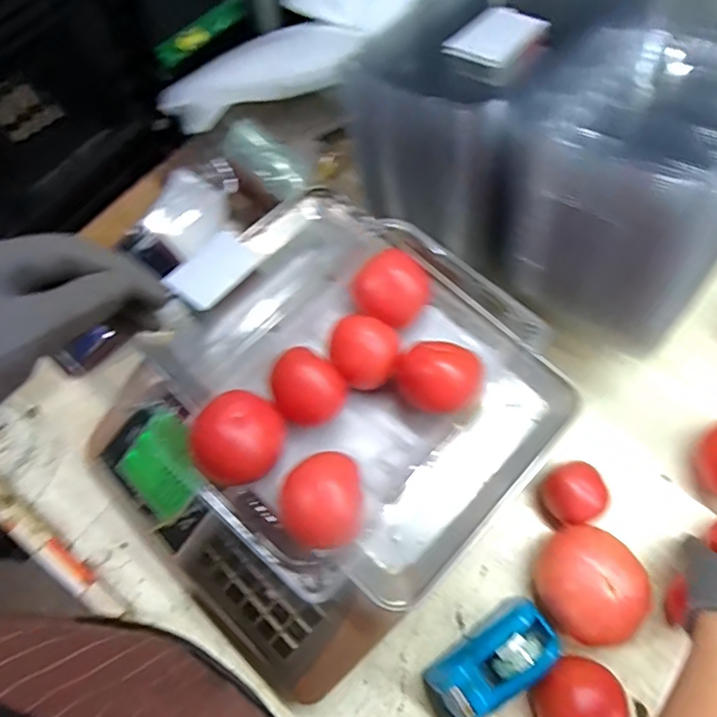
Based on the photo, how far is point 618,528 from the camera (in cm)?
55.3

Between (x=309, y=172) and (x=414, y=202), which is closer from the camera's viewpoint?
(x=414, y=202)

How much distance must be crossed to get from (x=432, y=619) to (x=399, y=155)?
0.445m

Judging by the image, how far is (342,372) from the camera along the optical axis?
446 mm

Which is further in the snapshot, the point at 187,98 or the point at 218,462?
the point at 187,98

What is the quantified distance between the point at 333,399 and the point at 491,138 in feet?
0.856

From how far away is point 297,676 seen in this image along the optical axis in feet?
1.500

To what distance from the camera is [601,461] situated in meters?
0.577

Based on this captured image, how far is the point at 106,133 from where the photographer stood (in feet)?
2.049

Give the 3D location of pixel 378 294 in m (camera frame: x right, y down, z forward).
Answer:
(0.016, -0.053, 0.462)

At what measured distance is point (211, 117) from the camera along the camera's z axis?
0.562 metres

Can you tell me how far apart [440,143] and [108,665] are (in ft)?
1.526

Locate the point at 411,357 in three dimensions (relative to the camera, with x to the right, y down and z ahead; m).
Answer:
(0.041, -0.001, 0.431)

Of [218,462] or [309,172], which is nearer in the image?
[218,462]

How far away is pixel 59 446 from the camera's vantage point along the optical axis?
1.870 feet

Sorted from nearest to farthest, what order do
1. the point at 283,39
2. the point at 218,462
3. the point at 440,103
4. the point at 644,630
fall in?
the point at 218,462 → the point at 440,103 → the point at 644,630 → the point at 283,39

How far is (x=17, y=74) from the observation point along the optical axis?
0.507m

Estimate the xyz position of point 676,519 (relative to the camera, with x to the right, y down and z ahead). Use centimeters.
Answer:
(31.0, 15.7, 54.2)

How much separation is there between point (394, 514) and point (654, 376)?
378mm

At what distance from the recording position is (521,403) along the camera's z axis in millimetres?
475

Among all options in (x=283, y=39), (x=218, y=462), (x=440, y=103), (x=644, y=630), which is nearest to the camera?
(x=218, y=462)

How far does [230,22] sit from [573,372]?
0.571 metres

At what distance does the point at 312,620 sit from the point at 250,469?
0.149 meters
